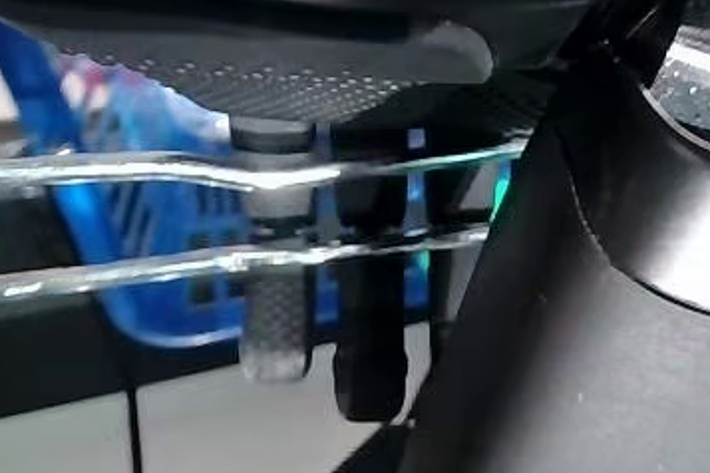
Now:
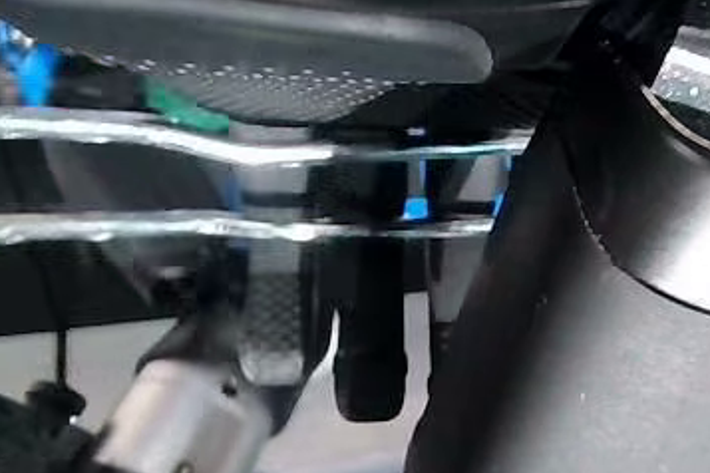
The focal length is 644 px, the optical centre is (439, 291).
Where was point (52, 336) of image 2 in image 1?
[122, 397]
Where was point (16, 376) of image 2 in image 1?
[94, 441]
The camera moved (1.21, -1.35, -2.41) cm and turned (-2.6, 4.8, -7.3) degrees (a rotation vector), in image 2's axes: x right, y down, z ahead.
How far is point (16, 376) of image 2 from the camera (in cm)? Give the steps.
In image 1: (94, 441)
Lens distortion: small
Without the rotation = (94, 441) rotated by (2.6, -4.8, 7.3) degrees = (9, 367)
Parallax in y = 367 - 376 = -9 px, too small to triangulate
Estimated depth ≈ 62.1 cm
